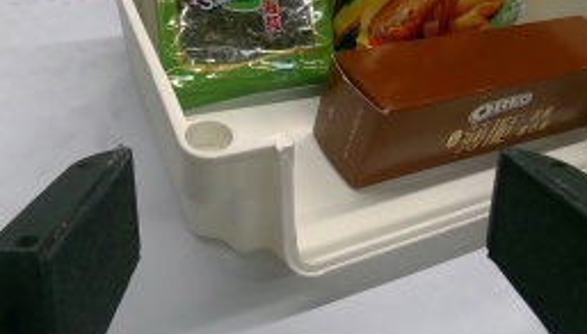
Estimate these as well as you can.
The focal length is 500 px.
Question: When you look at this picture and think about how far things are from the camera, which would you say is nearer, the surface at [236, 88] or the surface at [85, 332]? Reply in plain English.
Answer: I'd say the surface at [85, 332].

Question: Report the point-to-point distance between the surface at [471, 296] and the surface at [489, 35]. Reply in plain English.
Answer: approx 145 mm

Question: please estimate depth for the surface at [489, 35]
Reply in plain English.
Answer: Roughly 281 mm.

